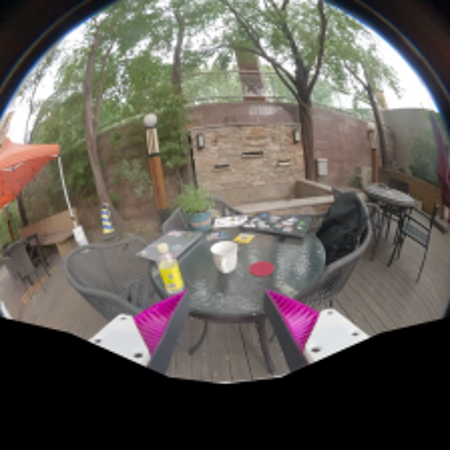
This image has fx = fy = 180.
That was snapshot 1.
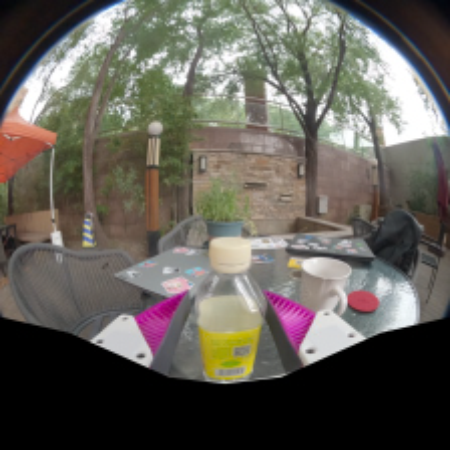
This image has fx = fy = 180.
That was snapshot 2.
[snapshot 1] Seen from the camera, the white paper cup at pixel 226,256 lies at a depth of 0.58 m.
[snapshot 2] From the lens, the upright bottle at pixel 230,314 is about 0.12 m away.
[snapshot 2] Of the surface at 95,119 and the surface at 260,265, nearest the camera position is the surface at 260,265.
